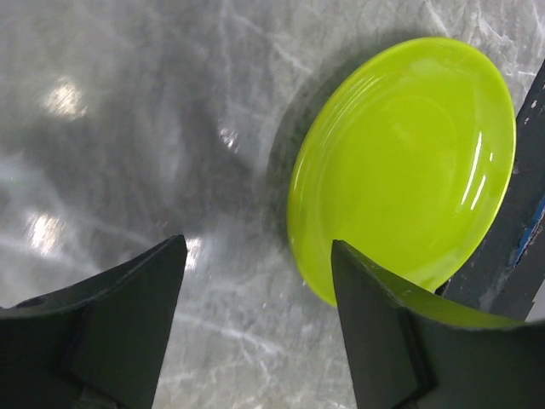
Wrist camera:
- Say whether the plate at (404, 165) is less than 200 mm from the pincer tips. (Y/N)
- Y
